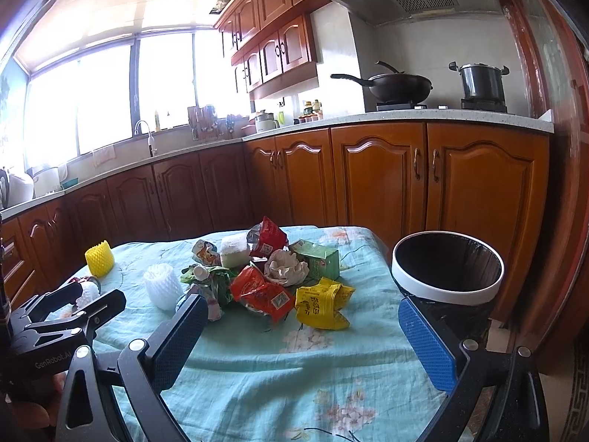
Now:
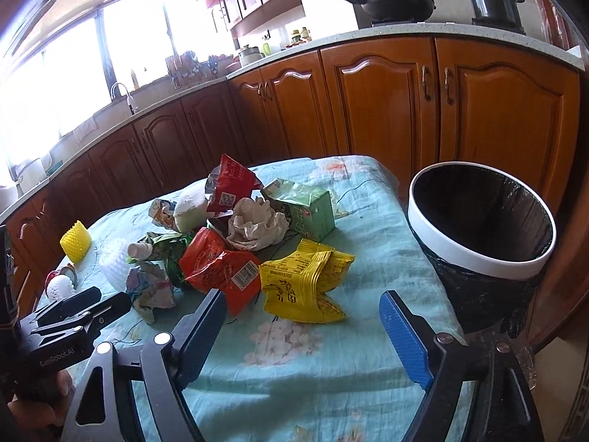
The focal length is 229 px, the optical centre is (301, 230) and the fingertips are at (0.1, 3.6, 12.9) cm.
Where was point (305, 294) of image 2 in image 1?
[326, 306]
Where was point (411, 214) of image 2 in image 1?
[394, 268]
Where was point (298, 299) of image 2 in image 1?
[320, 311]
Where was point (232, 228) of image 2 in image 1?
[268, 270]
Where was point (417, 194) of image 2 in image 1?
[399, 254]
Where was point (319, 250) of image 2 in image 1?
[333, 284]
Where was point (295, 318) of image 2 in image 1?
[316, 325]
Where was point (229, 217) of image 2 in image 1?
[265, 262]
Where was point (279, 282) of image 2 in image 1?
[310, 299]
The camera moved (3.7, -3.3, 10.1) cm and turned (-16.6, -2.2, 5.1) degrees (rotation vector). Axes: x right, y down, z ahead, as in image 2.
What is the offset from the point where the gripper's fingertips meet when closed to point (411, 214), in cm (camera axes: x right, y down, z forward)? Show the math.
Match in image 1: (394, 268)
Lens distortion: too large to triangulate
Estimated depth ≈ 21.1 cm
Right of the camera ≈ 11.0 cm
Down from the camera ≈ -1.5 cm
From the fingertips = (right, down, depth) - fingertips = (11.0, -1.5, 21.1) - (0.1, 3.6, 12.9) = (10.9, -5.1, 8.2) cm
Between the fingers? no
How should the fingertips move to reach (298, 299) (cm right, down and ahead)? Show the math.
Match in image 1: (320, 311)
Lens distortion: small
Without the rotation = (320, 311) rotated by (16.6, 2.2, -5.1) degrees = (332, 240)
Disparity in y = 240 - 299 = -59 px
Pixels from centre = 240 - 230 = 10 px
Depth = (focal length * move down - pixels from centre * move ahead) / disparity = (229 * (-3.3) - 10 * 10.1) / (-59) = (-755.7 - 101) / (-59) = -856.7 / (-59) = 14.5 cm
Right of the camera = (x - centre x) * depth / focal length = (298 - 301) * 14.5 / 229 = -0.2 cm
Down from the camera = (y - centre y) * depth / focal length = (299 - 230) * 14.5 / 229 = 4.4 cm
From the fingertips = (right, down, depth) - fingertips = (-0.2, 4.4, 14.5) - (0.1, 3.6, 12.9) = (-0.3, 0.8, 1.6) cm
Between the fingers? maybe
